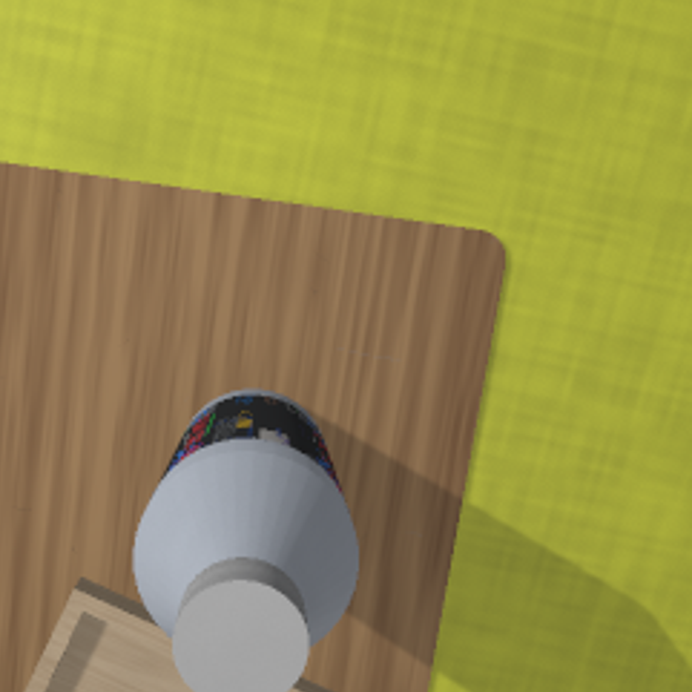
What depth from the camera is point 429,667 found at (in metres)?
0.331

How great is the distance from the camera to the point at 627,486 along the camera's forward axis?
0.336m

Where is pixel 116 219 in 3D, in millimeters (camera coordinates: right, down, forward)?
(-95, -50, 298)

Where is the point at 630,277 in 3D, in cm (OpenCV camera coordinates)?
(11.6, -2.7, 32.7)

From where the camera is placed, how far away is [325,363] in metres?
0.313

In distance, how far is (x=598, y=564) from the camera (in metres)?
0.338

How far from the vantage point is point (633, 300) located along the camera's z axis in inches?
12.90

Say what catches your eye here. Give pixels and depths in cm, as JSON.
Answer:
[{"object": "bottle", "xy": [248, 532], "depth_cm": 18.0}]

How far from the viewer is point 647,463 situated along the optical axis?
0.336m

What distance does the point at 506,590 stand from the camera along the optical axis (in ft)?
1.097

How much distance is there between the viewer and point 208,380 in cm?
30.8
